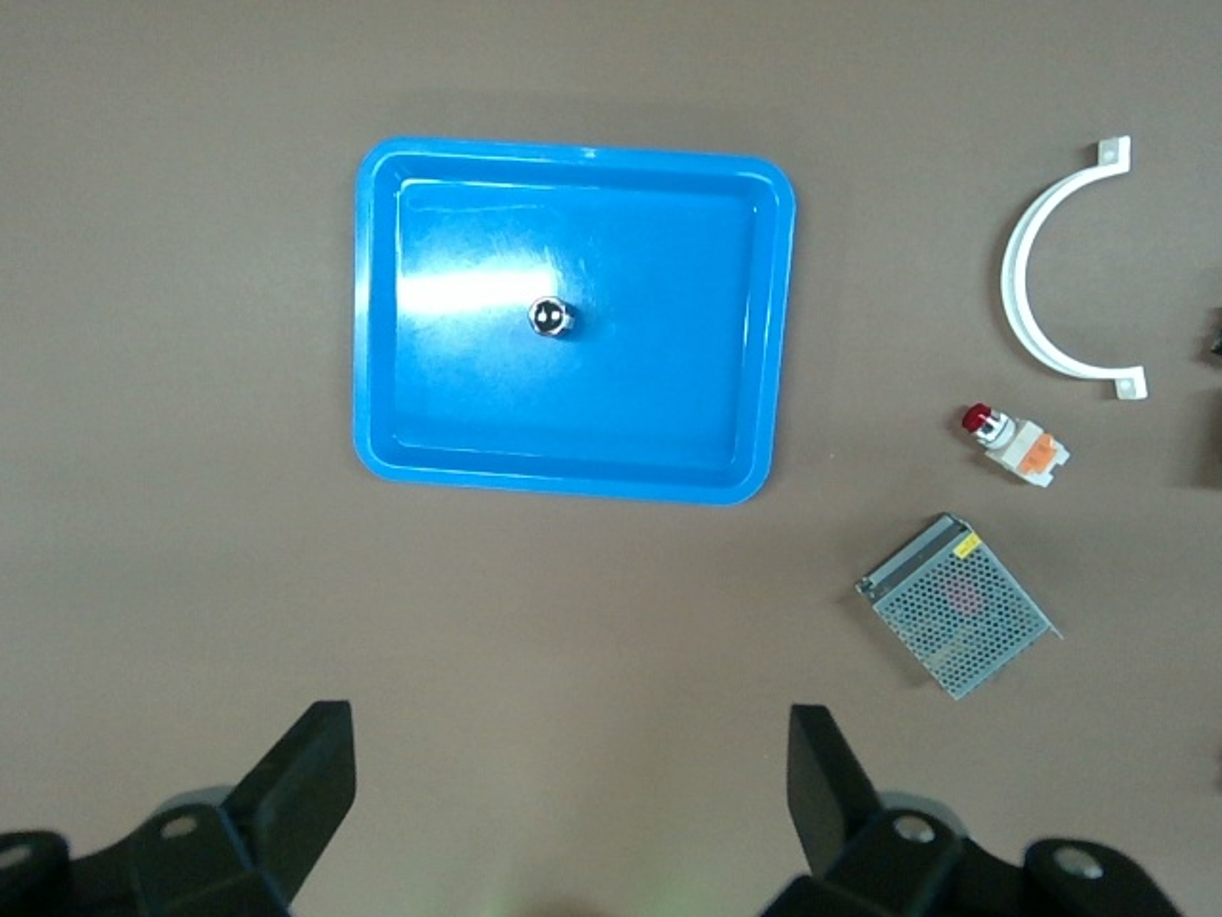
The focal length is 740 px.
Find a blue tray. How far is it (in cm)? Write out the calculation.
Position in the image: (575, 155)
Opposite edges: (354, 307), (784, 334)
Apparent span = sqrt((784 - 354)^2 + (334 - 307)^2) = 431 px
Physical span ≈ 33.7 cm
Depth = focal length * physical span / apparent span = 740 * 33.7 / 431 = 57.9 cm
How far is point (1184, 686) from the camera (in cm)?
63.4
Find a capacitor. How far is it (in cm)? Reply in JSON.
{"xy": [550, 318], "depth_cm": 55.3}
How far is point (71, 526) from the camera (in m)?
0.64
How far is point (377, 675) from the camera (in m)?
0.65
